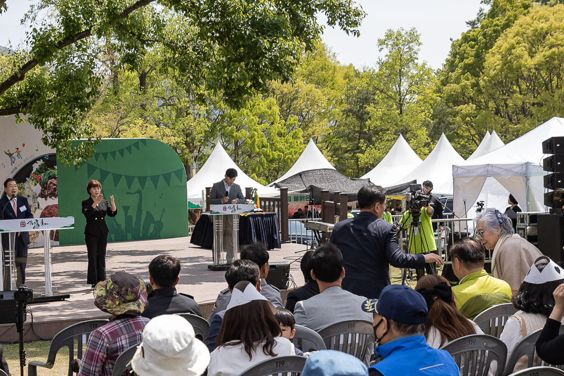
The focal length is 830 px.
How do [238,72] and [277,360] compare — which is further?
[238,72]

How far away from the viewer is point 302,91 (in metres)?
42.8

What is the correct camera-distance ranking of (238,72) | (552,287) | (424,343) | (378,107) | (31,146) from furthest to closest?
1. (378,107)
2. (31,146)
3. (238,72)
4. (552,287)
5. (424,343)

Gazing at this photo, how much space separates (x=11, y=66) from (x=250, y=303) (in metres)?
14.5

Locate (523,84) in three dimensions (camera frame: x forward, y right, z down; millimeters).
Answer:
(36586, 9939, -4253)

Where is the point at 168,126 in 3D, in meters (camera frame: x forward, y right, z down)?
(37.40, -5.12, -2.79)

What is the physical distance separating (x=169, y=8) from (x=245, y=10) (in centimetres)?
152

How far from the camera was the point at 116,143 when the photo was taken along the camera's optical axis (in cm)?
2039

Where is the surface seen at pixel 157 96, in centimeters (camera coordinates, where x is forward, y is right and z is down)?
(3663, -552, -403)

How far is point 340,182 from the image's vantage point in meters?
30.5

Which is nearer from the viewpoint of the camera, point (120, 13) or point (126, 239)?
point (120, 13)

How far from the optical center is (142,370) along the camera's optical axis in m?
3.10

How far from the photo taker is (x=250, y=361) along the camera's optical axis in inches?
155

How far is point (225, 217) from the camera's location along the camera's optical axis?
14050 mm

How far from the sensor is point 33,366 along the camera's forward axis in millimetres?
5555

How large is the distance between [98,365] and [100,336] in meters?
0.15

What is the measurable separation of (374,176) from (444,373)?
24.5m

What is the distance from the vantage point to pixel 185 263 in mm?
15118

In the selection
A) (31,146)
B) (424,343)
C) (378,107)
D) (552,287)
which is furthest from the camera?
(378,107)

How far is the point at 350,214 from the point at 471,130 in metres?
22.6

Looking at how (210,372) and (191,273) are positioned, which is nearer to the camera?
(210,372)

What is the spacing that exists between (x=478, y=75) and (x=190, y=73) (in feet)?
102

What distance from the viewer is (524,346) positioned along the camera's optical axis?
4.65 meters
